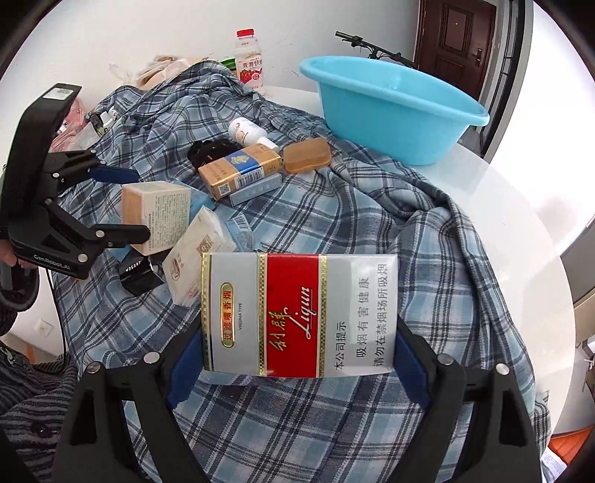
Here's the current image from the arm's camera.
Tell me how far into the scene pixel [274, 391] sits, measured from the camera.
Maybe 14.8 centimetres.

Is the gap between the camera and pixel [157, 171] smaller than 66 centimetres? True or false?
true

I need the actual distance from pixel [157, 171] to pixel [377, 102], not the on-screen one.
My estimate is 30.0 centimetres.

